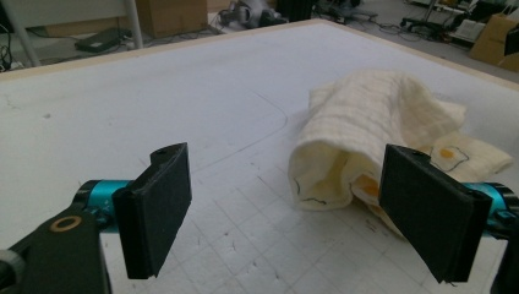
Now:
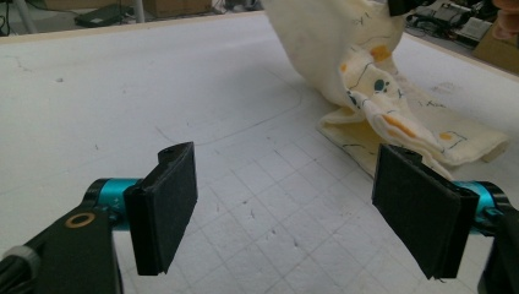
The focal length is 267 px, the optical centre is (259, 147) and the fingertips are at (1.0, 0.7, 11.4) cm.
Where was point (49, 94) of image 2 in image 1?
[36, 132]
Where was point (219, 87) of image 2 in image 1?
[204, 113]
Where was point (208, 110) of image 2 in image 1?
[193, 138]
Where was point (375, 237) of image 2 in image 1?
[359, 264]
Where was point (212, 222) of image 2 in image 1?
[192, 257]
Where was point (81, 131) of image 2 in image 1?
[65, 168]
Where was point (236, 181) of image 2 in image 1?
[218, 212]
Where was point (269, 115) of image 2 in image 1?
[254, 140]
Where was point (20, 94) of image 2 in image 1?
[7, 133]
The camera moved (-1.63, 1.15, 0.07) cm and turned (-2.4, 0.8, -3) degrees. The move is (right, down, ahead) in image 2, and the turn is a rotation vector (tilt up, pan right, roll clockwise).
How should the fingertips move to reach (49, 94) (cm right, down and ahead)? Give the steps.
In image 1: (36, 132)
Lens distortion: small
Without the rotation = (36, 132) rotated by (2.4, -0.8, 3) degrees = (30, 109)
Disparity in x = 30 - 49 = -19 px
Pixels from centre = 30 - 259 = -229 px
Depth = (focal length · move right - pixels from centre · move ahead) / disparity = (267 · (-1.63) - (-229) · 0.07) / (-19) = (-435.21 - (-16.03)) / (-19) = -419.18 / (-19) = 22.1 cm
Right of the camera ≈ -17.6 cm
Down from the camera ≈ -4.4 cm
Offset = (right, down, depth) - fingertips = (-17.6, -4.4, 22.1) - (1.0, 0.7, 11.4) = (-18.6, -5.1, 10.7) cm
Between the fingers? no
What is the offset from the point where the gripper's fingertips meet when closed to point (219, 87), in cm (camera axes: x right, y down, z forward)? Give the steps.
In image 1: (204, 113)
Lens distortion: small
Without the rotation = (204, 113) rotated by (2.4, -0.8, 3) degrees = (202, 98)
Disparity in x = 202 - 219 = -17 px
Pixels from centre = 202 - 259 = -57 px
Depth = (focal length · move right - pixels from centre · move ahead) / disparity = (267 · (-1.63) - (-57) · 0.07) / (-17) = (-435.21 - (-3.99)) / (-17) = -431.22 / (-17) = 25.4 cm
Right of the camera = (x - centre x) · depth / focal length = (219 - 259) · 25.4 / 267 = -3.8 cm
Down from the camera = (y - centre y) · depth / focal length = (87 - 147) · 25.4 / 267 = -5.7 cm
Offset = (right, down, depth) - fingertips = (-3.8, -5.7, 25.4) - (1.0, 0.7, 11.4) = (-4.8, -6.4, 14.0) cm
Between the fingers? no
